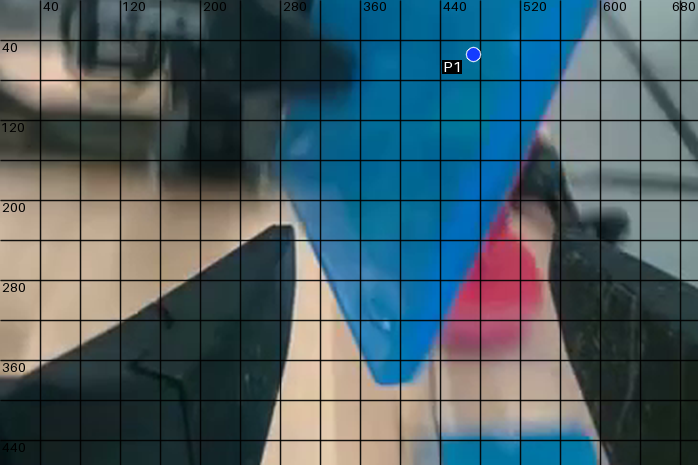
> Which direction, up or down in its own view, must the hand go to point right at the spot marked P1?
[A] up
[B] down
[A] up
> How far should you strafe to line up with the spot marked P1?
right by 18 millimeters
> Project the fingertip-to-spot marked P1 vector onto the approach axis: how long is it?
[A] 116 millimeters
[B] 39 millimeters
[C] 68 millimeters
[C] 68 millimeters
